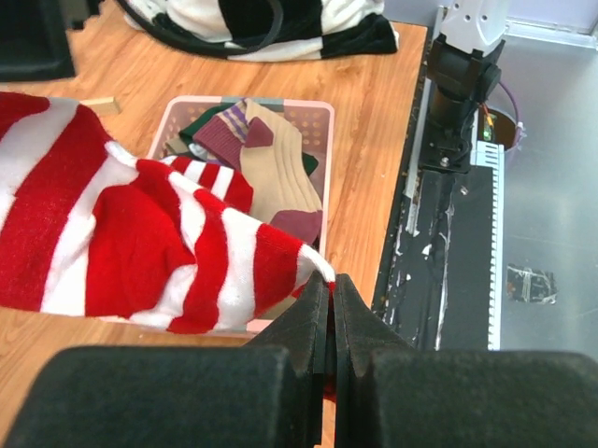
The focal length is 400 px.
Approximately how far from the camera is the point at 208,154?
46.4 centimetres

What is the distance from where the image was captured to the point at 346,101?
0.631 meters

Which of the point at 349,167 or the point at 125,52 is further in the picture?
the point at 125,52

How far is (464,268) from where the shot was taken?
1.530 ft

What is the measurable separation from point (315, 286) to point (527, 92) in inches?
26.09

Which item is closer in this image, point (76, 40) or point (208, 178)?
point (208, 178)

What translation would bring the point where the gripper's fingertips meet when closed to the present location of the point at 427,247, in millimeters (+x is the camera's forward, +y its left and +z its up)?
(338, -146, -9)

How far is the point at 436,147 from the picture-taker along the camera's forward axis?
55.9 cm

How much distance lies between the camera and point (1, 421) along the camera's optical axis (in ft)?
1.364

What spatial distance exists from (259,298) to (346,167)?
43.6 cm

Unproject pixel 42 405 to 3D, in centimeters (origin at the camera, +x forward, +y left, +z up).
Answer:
(3.3, 2.0, -1.4)

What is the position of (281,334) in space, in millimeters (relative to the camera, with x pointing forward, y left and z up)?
(87, 4, -24)

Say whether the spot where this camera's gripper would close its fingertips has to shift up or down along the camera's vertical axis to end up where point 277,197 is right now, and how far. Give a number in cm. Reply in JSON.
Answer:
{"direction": "up", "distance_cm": 4.8}

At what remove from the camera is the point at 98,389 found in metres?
0.034

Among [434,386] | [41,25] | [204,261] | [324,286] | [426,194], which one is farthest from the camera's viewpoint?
[426,194]

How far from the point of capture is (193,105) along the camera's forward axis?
52.5 cm

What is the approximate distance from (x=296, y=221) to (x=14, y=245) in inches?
11.07

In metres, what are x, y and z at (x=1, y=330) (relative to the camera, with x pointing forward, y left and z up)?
(0.465, 0.323, -0.117)

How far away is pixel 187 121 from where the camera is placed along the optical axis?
0.539m

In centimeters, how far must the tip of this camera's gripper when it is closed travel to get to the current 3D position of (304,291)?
3.2

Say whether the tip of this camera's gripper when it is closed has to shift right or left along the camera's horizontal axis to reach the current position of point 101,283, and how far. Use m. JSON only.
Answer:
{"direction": "left", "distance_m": 0.082}

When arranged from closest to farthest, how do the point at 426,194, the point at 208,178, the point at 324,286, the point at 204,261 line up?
the point at 324,286
the point at 204,261
the point at 208,178
the point at 426,194

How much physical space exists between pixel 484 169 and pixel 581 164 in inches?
5.79

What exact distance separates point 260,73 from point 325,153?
237 millimetres

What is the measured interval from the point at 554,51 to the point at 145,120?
703mm

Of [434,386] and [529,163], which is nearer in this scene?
[434,386]

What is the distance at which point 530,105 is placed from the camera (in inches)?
23.91
